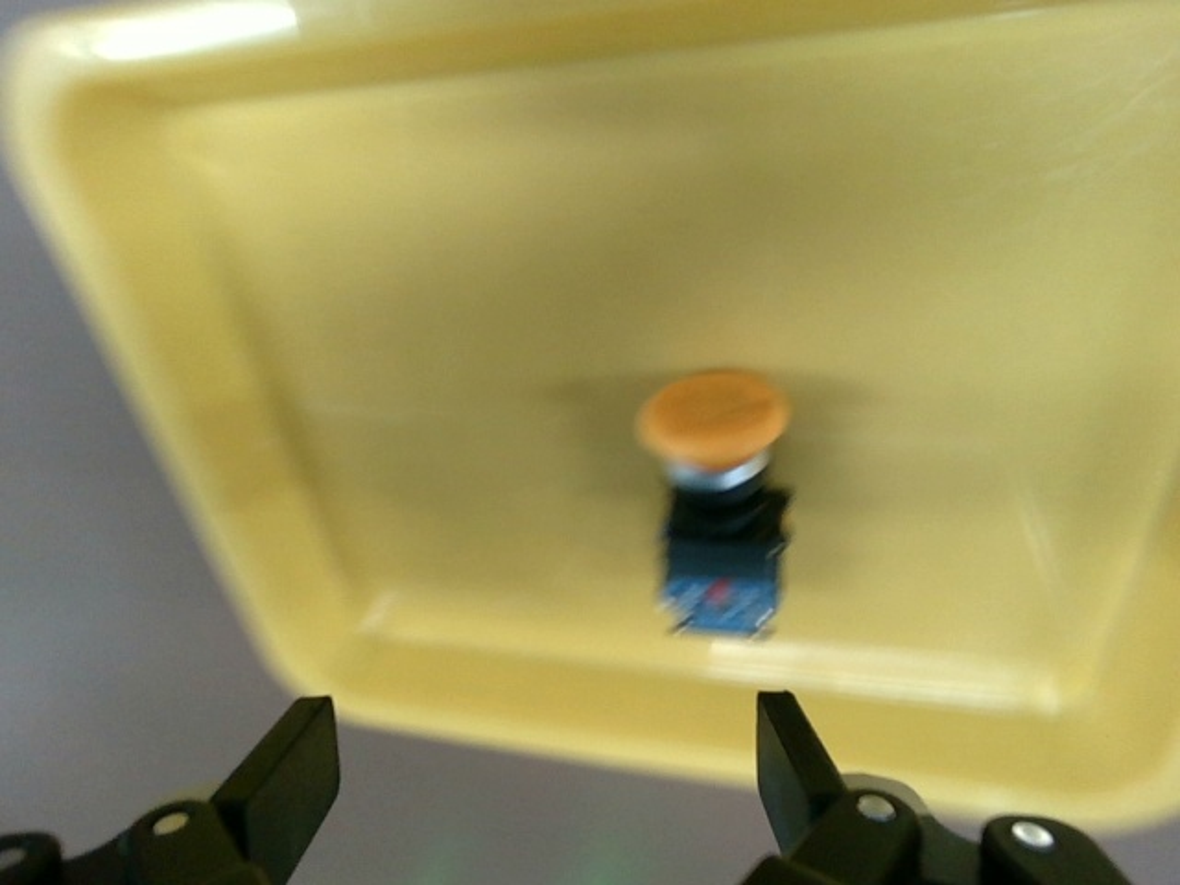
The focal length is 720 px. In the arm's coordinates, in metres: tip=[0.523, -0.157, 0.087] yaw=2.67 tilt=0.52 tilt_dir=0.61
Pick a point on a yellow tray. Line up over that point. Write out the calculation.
Yellow tray: at (391, 253)
Spot straight below the gripper: (629, 478)
Error right in the picture ≈ -0.073 m
Error up in the picture ≈ 0.071 m
Picture right, in the arm's axes = (cos(yaw), sin(yaw)) = (cos(2.67), sin(2.67)) = (-0.891, 0.454)
Picture up, in the arm's axes = (-sin(yaw), cos(yaw)) = (-0.454, -0.891)
Move = error right × picture right + error up × picture up = -0.073 × (-0.891, 0.454) + 0.071 × (-0.454, -0.891) = (0.033, -0.096) m
New position = tip + move = (0.523, -0.157) + (0.033, -0.096) = (0.556, -0.253) m
Distance to move = √(0.033² + (-0.096)²) = 0.102 m
Lined up to begin with (within 0.02 m)? 0.102 ≥ 0.02, so no
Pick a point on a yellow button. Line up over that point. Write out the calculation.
Yellow button: at (710, 419)
Spot straight below the gripper: (629, 478)
Error right in the picture ≈ 0.027 m
Error up in the picture ≈ 0.037 m
Picture right, in the arm's axes = (cos(yaw), sin(yaw)) = (cos(2.67), sin(2.67)) = (-0.891, 0.454)
Picture up, in the arm's axes = (-sin(yaw), cos(yaw)) = (-0.454, -0.891)
Move = error right × picture right + error up × picture up = 0.027 × (-0.891, 0.454) + 0.037 × (-0.454, -0.891) = (-0.041, -0.021) m
New position = tip + move = (0.523, -0.157) + (-0.041, -0.021) = (0.482, -0.178) m
Distance to move = √((-0.041)² + (-0.021)²) = 0.046 m
Lined up to begin with (within 0.02 m)? 0.046 ≥ 0.02, so no
